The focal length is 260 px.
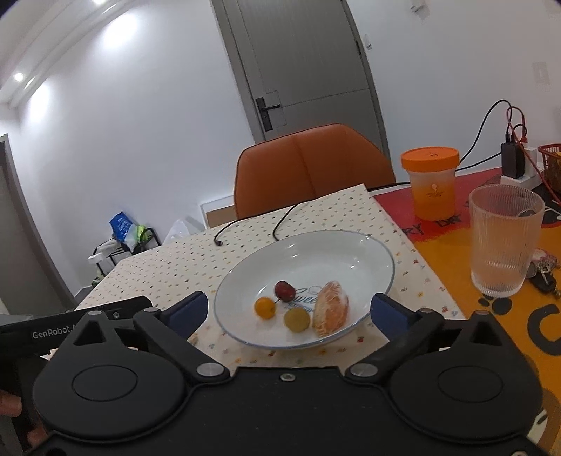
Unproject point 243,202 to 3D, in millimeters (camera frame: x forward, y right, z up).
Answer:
(677, -119, 78)

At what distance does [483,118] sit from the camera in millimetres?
627

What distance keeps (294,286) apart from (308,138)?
1.852 ft

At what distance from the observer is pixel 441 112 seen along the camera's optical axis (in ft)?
2.886

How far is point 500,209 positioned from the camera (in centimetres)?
22.0

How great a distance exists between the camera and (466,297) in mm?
223

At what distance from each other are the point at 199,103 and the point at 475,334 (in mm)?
1845

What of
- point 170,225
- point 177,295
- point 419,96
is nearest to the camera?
point 177,295

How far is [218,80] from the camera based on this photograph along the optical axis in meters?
1.479

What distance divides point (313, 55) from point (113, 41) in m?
1.552

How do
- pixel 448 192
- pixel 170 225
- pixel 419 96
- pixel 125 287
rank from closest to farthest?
1. pixel 448 192
2. pixel 125 287
3. pixel 419 96
4. pixel 170 225

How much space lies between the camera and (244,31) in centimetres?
133.0

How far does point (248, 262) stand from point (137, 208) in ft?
6.161

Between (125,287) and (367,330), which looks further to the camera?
(125,287)

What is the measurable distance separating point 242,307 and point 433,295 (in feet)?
0.703

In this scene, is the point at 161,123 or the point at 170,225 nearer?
the point at 161,123

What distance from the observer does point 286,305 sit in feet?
0.967

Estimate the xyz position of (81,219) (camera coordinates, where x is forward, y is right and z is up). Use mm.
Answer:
(1837, -1897, 118)

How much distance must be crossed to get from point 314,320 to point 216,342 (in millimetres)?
119

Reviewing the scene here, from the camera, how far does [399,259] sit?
0.310 metres

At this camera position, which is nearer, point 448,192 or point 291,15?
point 448,192

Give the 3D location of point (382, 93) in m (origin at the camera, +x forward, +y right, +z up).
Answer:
(1.413, 0.593, 0.880)

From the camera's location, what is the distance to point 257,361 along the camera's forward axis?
9.28 inches
